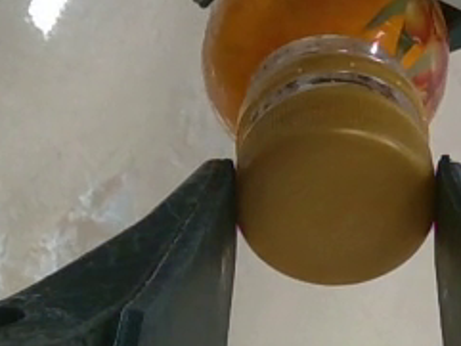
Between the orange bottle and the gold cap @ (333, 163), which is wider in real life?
the orange bottle
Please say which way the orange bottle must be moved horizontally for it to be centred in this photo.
left
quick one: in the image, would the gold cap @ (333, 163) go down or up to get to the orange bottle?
up
